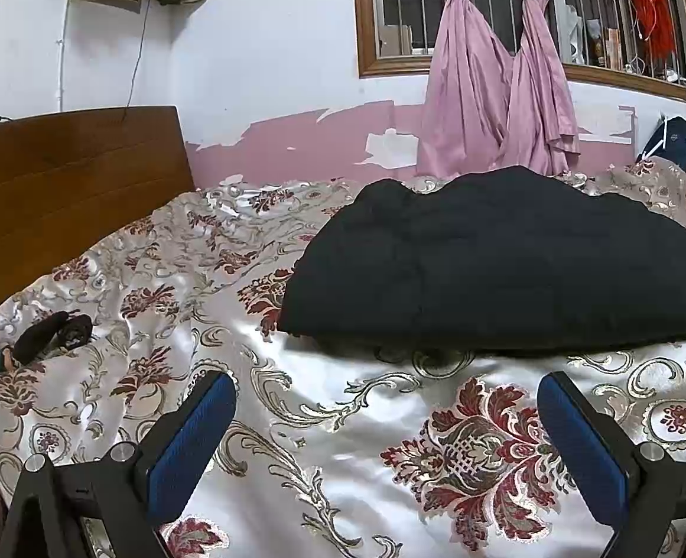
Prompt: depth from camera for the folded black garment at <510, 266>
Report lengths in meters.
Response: 0.299m

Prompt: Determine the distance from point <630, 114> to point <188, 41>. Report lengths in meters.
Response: 2.078m

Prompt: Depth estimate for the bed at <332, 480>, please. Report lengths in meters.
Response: 0.267m

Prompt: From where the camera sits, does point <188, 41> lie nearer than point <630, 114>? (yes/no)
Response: no

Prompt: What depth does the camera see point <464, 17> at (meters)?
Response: 1.119m

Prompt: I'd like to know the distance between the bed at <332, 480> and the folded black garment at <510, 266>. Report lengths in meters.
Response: 0.239m

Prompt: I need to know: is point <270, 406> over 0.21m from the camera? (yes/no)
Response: yes

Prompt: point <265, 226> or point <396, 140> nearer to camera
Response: point <265, 226>

